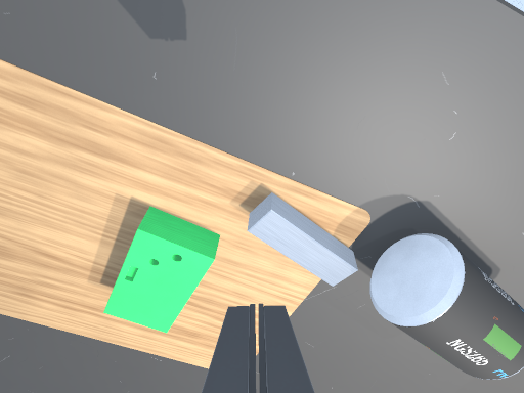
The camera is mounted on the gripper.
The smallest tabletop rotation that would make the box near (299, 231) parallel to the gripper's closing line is 40 deg.
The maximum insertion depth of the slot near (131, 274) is 0.004 metres.
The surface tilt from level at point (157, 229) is 90 deg.
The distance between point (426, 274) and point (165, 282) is 0.201 metres.
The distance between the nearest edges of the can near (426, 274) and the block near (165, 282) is 0.126 metres.
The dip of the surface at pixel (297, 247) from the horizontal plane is 0 deg.
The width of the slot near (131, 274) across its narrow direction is 0.007 metres.
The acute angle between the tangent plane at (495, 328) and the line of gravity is 54 deg.
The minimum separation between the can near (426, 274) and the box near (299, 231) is 0.015 metres.
